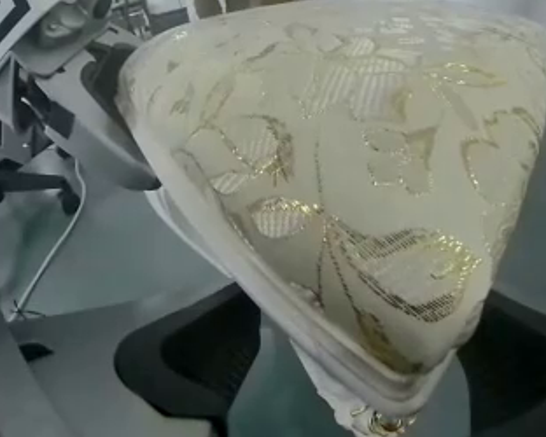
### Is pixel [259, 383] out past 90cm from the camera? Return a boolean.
false

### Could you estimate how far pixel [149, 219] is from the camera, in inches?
27.0in

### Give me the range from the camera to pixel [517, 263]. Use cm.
40.9cm

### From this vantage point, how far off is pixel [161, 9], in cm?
216.8cm

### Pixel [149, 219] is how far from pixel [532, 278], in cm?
86.8cm

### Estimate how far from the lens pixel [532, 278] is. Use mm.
377mm

